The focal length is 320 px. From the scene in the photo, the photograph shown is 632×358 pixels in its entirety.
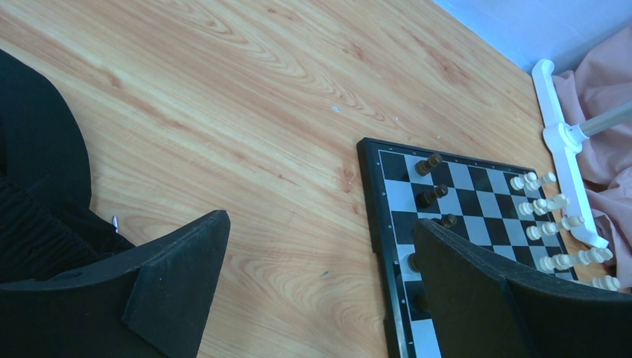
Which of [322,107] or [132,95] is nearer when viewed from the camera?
[132,95]

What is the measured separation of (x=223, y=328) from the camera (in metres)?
0.21

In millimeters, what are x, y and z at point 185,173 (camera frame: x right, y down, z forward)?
(-104, -7, 244)

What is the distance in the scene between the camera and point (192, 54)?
11.38 inches

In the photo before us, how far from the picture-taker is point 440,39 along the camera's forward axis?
1.655 feet

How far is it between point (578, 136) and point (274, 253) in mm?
514

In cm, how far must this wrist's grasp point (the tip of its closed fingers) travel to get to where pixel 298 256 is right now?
11.6

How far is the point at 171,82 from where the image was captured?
10.59 inches

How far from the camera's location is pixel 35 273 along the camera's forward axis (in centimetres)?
14.1

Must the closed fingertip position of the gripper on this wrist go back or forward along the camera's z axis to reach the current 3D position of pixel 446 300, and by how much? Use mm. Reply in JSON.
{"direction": "back", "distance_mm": 42}

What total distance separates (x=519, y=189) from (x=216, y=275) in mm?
391

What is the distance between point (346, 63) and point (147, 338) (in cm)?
35.7

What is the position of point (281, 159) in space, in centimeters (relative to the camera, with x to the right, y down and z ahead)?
(-3.6, -2.0, 28.6)

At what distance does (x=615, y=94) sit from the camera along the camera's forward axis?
0.52 metres

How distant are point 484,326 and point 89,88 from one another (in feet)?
0.94

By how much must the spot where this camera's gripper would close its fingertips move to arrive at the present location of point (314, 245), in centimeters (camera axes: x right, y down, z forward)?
(-0.5, 3.4, 11.8)

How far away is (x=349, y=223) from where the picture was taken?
29.1cm

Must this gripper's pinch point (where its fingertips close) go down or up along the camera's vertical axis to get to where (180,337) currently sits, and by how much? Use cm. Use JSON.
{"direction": "down", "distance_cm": 3.1}

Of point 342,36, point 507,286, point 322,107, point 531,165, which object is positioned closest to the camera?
point 507,286

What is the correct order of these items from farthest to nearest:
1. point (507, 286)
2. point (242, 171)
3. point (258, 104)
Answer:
point (258, 104)
point (242, 171)
point (507, 286)

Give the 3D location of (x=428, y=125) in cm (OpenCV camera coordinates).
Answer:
(13.4, -7.1, 40.1)

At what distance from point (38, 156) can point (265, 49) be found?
0.22 meters

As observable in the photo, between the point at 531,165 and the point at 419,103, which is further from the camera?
the point at 531,165

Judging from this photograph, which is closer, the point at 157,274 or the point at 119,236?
the point at 157,274

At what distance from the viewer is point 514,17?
55.6 centimetres

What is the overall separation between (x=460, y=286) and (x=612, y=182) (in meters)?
0.55

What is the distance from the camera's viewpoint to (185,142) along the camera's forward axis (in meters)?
0.25
